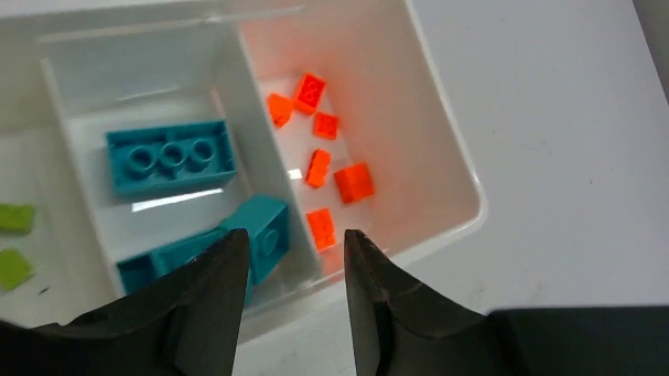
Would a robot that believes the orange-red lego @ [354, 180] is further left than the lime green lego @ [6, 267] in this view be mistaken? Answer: Yes.
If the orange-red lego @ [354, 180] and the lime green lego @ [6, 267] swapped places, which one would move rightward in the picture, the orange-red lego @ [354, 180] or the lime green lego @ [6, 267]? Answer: The lime green lego.
